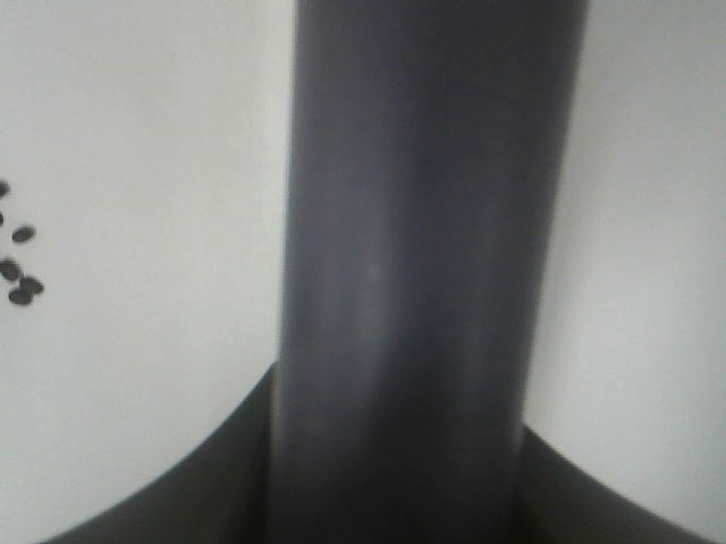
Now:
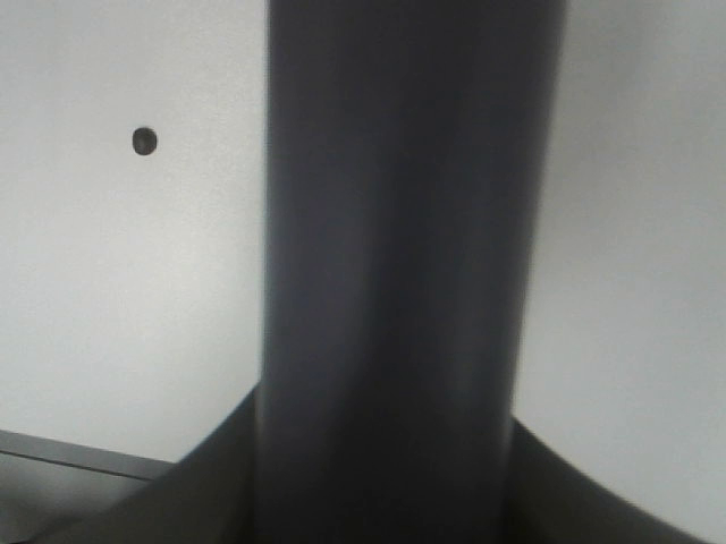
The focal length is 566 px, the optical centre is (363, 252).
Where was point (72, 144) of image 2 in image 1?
out of view
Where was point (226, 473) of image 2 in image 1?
on the gripper
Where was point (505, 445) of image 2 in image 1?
on the gripper
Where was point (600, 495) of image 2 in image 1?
on the gripper
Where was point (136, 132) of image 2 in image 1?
out of view
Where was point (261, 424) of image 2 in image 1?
on the gripper
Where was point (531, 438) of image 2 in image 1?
on the gripper
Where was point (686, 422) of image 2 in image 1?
out of view
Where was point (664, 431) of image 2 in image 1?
out of view
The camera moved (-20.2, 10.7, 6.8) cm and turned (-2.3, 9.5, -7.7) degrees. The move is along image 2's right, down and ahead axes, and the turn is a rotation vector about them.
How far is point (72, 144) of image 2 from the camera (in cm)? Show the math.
Match in image 1: out of view, so can't triangulate
Depth ≈ 19.1 cm
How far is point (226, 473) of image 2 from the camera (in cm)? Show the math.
Match in image 1: it moves with the camera, so can't triangulate
Depth ≈ 7.5 cm
